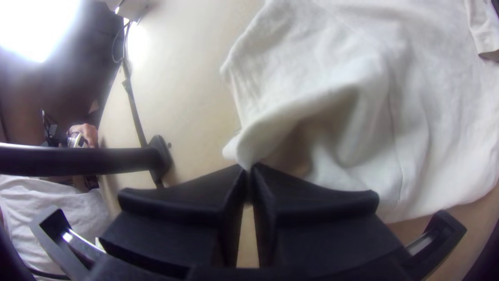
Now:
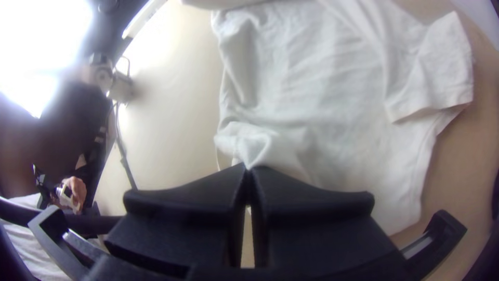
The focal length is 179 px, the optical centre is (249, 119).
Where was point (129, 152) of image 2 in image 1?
[134, 73]
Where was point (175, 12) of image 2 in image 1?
out of view
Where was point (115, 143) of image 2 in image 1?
[121, 66]
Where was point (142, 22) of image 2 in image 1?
out of view
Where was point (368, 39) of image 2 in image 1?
out of view
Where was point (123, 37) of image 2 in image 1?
out of view
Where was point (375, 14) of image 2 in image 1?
out of view
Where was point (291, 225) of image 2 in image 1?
on the gripper
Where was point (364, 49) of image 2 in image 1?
out of view
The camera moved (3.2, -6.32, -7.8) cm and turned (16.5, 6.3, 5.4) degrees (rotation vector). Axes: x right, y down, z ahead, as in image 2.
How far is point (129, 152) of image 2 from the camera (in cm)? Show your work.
Match in image 1: (134, 73)
Lens distortion: too large to triangulate
Depth ≈ 31.9 cm
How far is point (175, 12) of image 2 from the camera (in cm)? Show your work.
Match in image 1: out of view, so can't triangulate
Depth ≈ 43.3 cm
